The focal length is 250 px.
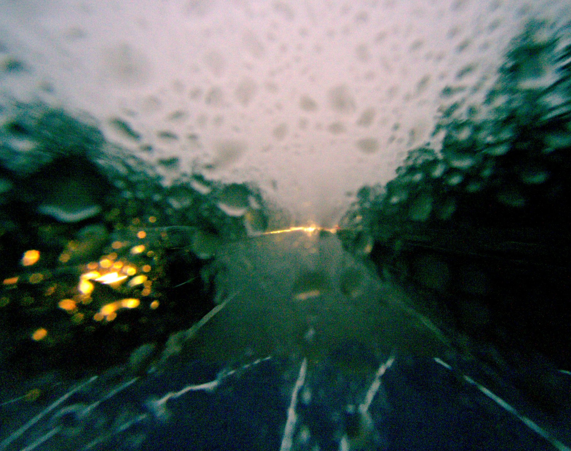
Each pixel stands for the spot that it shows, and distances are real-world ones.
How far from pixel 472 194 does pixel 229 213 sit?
42.3m

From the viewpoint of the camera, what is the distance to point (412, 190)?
6248 centimetres

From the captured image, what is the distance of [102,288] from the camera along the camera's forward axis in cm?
415

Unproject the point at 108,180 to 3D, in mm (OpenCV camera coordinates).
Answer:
(-24809, -6312, 38395)

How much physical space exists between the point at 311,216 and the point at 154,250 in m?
5.63

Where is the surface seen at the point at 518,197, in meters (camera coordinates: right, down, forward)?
(34.08, -4.06, 34.30)

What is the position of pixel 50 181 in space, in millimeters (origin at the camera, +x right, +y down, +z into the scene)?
(-32532, -6097, 38651)

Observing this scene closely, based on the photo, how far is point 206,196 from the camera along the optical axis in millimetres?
46656

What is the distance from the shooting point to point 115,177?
38766mm

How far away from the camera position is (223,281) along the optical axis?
8.40m

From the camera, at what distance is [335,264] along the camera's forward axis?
10734mm

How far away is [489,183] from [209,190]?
161 ft

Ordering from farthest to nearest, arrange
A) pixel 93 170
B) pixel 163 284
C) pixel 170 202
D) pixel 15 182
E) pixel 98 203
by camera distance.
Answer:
1. pixel 93 170
2. pixel 98 203
3. pixel 15 182
4. pixel 170 202
5. pixel 163 284

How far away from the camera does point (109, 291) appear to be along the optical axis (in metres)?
4.13

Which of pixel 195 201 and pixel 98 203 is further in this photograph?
pixel 195 201

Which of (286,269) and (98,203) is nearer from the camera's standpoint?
(286,269)

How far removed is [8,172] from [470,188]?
6436cm

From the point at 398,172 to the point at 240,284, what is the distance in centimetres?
7961

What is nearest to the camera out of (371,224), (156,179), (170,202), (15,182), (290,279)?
(290,279)

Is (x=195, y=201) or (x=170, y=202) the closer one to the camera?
(x=170, y=202)

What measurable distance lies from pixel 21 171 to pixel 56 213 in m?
21.9

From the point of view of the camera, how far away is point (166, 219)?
2547 cm

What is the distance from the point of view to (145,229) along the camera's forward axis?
23654 mm
